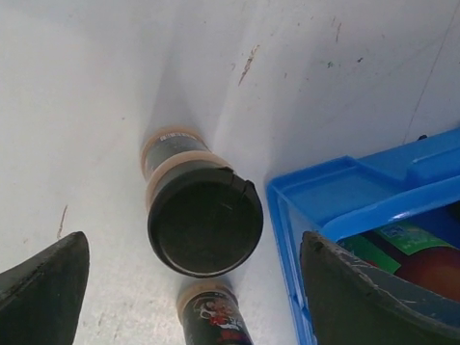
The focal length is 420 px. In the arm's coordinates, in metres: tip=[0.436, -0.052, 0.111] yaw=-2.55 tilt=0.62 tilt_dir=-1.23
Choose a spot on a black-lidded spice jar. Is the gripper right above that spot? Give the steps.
Black-lidded spice jar: pixel (203, 223)
Spot straight below the gripper: (193, 241)
Offset right in the image ~ 0.003 m
Offset up in the image ~ 0.008 m
Image right, in the arm's axes = (cos(yaw), sin(yaw)) = (cos(-2.55), sin(-2.55)) = (-0.830, -0.558)
Image up, in the arm's axes = (-sin(yaw), cos(yaw)) = (0.558, -0.830)
Move = offset right * image right + offset up * image up = 0.003 * (-0.830, -0.558) + 0.008 * (0.558, -0.830) = (0.002, -0.008) m
New position = tip + move = (0.436, -0.052) + (0.002, -0.008) = (0.438, -0.060) m
Distance to move = sqrt(0.002**2 + (-0.008)**2) = 0.008 m
Lined up (within 0.02 m)? 0.008 < 0.02, so yes
